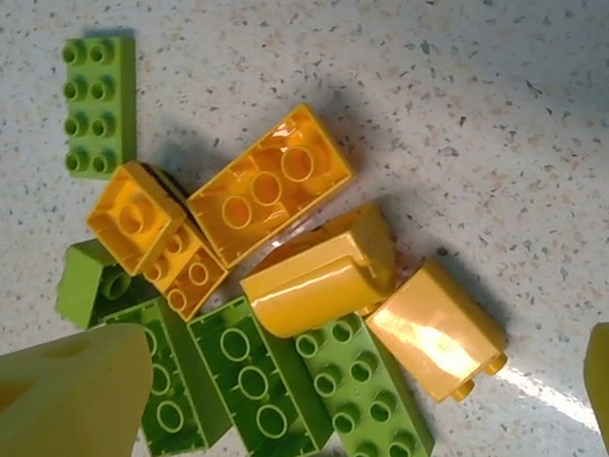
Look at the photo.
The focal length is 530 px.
If this photo were mirrored top-to-bottom, would the light green lego @ 94,289 appear on the right or left of the green brick @ 256,367?
1: right
2: left
=> 2
For a viewer looking at a mirror reflection of this photo, which item sits on the left-hand side, the green brick @ 256,367 or the light green lego @ 94,289?
1: the green brick
2: the light green lego
=> 1
With y growing downward, would a filter keeping objects whose y is greater than the y of the green brick @ 256,367 keep the light green lego @ 94,289?
1: no
2: yes
=> 1
